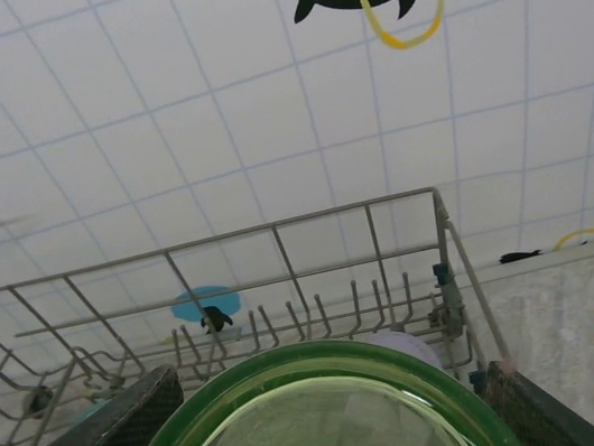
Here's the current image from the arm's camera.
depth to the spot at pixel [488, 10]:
14.5 inches.
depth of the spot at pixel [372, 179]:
18.2 inches.
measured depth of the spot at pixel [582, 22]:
14.7 inches.
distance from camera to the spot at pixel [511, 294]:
18.2 inches.
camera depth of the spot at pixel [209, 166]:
17.7 inches.
